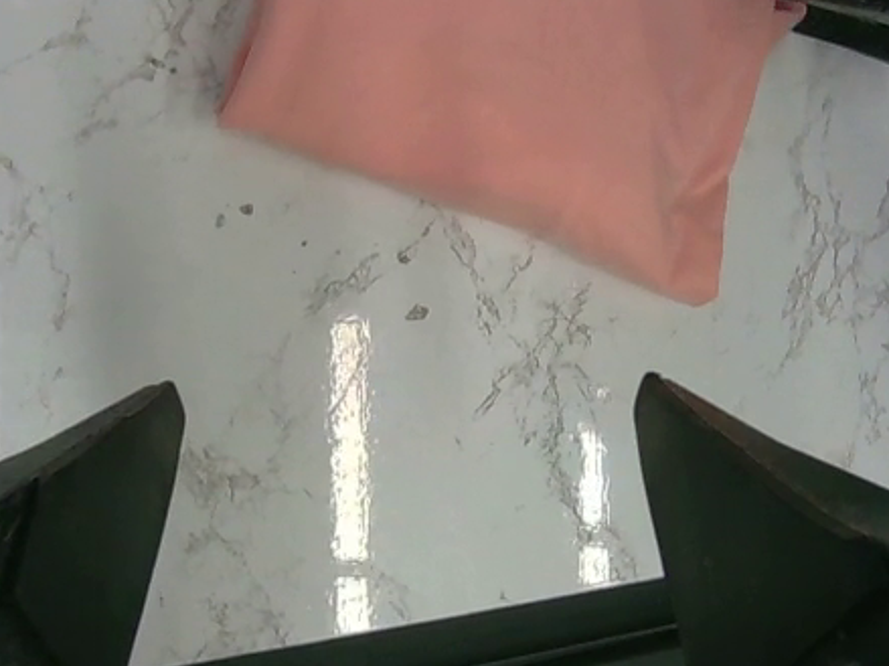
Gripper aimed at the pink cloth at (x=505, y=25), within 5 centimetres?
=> no
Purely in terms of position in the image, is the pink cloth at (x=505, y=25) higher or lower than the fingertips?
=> higher
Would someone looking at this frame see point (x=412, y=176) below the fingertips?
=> no
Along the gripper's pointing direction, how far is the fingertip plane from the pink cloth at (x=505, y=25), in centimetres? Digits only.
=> 22.0
